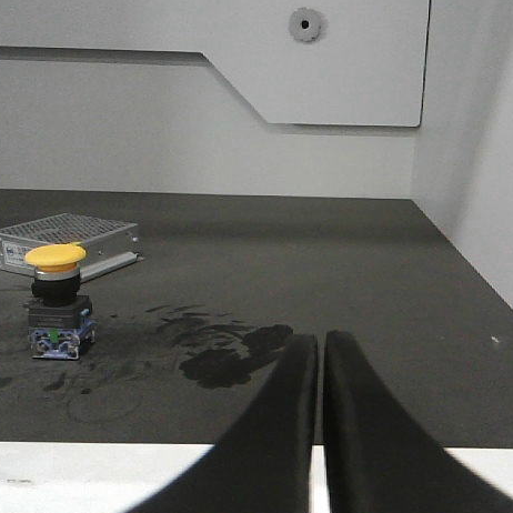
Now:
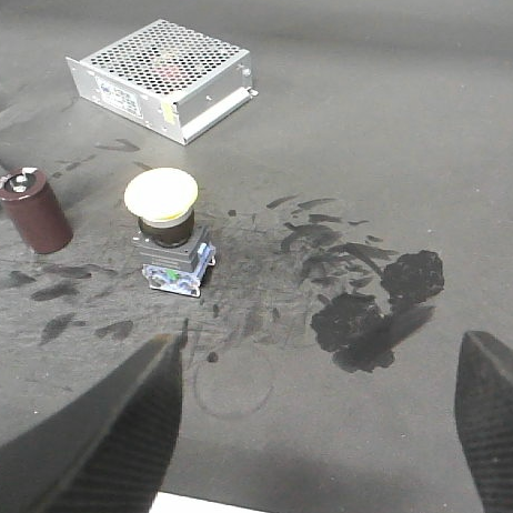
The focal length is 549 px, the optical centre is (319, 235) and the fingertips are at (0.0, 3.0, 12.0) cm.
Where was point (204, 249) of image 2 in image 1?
[87, 314]
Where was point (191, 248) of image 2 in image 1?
[75, 306]
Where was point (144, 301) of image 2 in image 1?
[25, 366]
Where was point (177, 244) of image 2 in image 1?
[62, 304]
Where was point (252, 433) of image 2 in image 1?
[119, 428]
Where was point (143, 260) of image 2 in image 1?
[29, 327]
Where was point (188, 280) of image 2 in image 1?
[69, 340]
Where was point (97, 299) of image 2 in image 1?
out of view
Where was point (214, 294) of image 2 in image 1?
[92, 358]
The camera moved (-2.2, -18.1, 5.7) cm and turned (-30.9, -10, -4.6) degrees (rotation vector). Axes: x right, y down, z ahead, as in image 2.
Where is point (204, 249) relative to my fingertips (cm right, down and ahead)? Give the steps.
In image 1: (87, 314)
Lens distortion: small
Without the rotation = (87, 314) rotated by (30.9, 10, 4.6) degrees = (188, -7)
Shift in y = -7 − 249 = -256 px
Pixels from centre = -7 − 235 = -242 px
Depth = (focal length × move down − pixels from centre × move ahead) / shift = (549 × (-18.1) − (-242) × 5.7) / (-256) = (-9936.9 − (-1379.4)) / (-256) = -8557.5 / (-256) = 33.4 cm
Right of the camera = (x − centre x) × depth / focal length = (204 − 319) × 33.4 / 549 = -7.0 cm
Down from the camera = (y − centre y) × depth / focal length = (249 − 235) × 33.4 / 549 = 0.9 cm
From the fingertips = (right, down, depth) − fingertips = (-7.0, 0.9, 33.4) − (0.0, 3.0, 12.0) = (-7.0, -2.1, 21.4) cm
Is that point where the fingertips would close? no
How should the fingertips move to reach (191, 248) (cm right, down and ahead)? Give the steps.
In image 1: (75, 306)
Lens distortion: small
Without the rotation = (75, 306) rotated by (30.9, 10, 4.6) degrees = (176, -17)
Shift in y = -17 − 248 = -265 px
Pixels from centre = -17 − 235 = -252 px
Depth = (focal length × move down − pixels from centre × move ahead) / shift = (549 × (-18.1) − (-252) × 5.7) / (-265) = (-9936.9 − (-1436.4)) / (-265) = -8500.5 / (-265) = 32.1 cm
Right of the camera = (x − centre x) × depth / focal length = (191 − 319) × 32.1 / 549 = -7.5 cm
Down from the camera = (y − centre y) × depth / focal length = (248 − 235) × 32.1 / 549 = 0.8 cm
From the fingertips = (right, down, depth) − fingertips = (-7.5, 0.8, 32.1) − (0.0, 3.0, 12.0) = (-7.5, -2.2, 20.1) cm
Is that point where the fingertips would close? no
